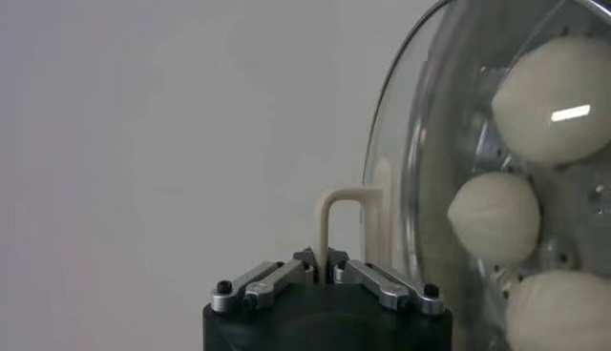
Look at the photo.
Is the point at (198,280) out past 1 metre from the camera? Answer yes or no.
no
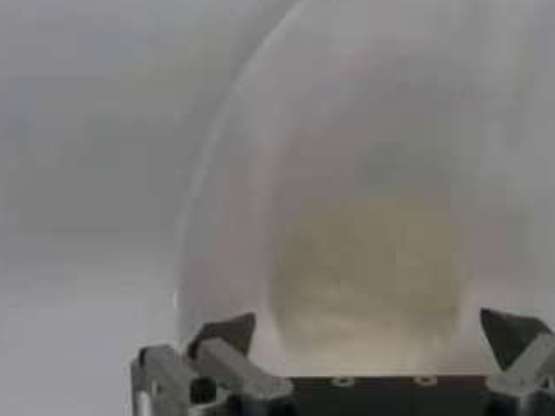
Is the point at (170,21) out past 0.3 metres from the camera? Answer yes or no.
no
